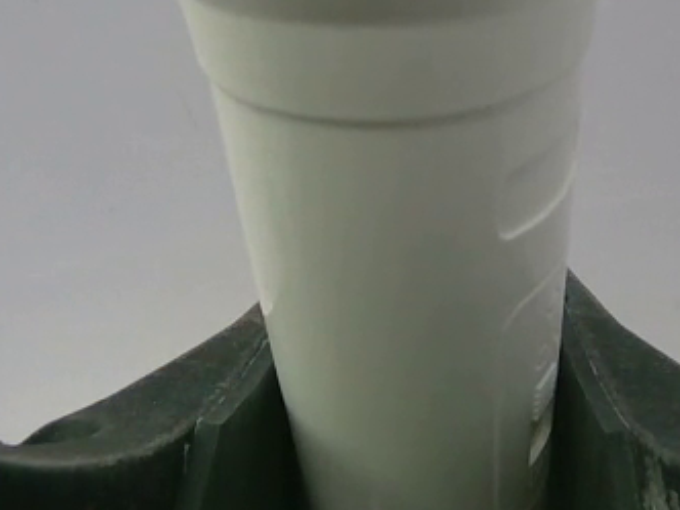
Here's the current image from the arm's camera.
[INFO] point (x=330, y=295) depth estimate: 0.071 m
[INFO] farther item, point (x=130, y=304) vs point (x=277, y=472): point (x=130, y=304)
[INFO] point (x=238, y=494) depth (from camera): 0.083 m
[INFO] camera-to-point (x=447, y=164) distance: 0.059 m
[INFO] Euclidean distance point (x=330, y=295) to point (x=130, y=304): 0.528 m
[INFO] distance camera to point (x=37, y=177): 0.537 m
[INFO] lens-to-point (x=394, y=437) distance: 0.080 m
